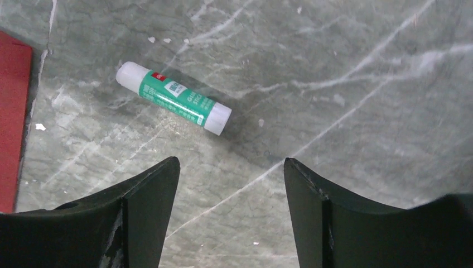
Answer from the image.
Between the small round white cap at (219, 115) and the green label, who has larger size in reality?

The green label is the larger one.

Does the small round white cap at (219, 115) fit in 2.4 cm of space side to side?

Yep.

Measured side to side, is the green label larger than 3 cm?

Nope.

